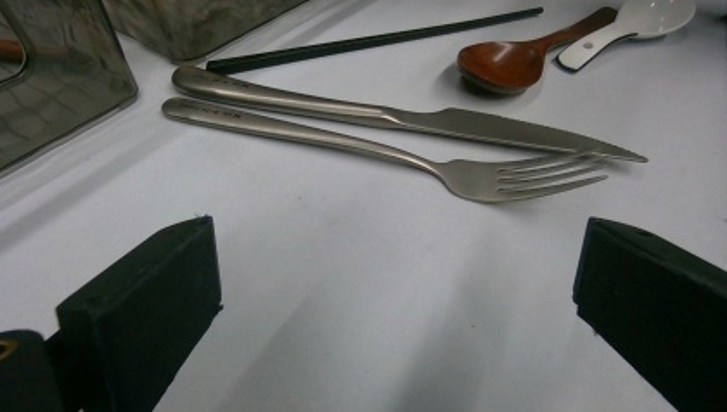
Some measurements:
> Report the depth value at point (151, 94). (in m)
around 0.182 m
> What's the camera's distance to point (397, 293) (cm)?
around 13.4 cm
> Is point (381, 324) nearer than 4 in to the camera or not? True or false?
false
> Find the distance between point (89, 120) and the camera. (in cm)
around 16.3 cm
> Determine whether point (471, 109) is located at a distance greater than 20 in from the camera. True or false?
false
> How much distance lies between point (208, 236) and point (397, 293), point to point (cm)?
around 7.6 cm
